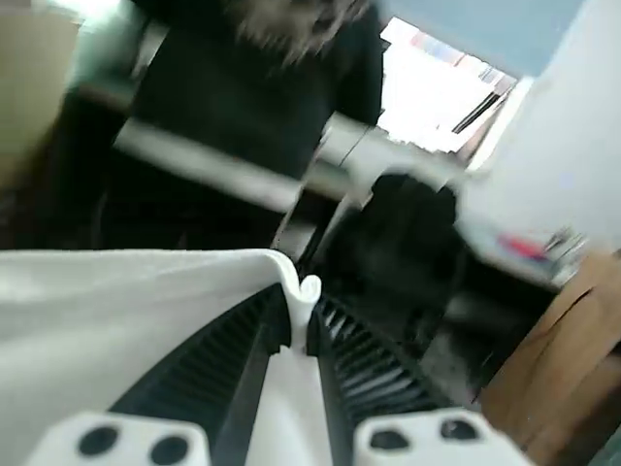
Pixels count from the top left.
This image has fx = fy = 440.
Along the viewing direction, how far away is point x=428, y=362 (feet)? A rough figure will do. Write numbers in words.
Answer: Seven feet
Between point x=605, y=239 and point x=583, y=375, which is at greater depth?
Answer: Point x=605, y=239
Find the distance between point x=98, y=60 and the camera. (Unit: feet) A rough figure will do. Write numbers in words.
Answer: Six feet
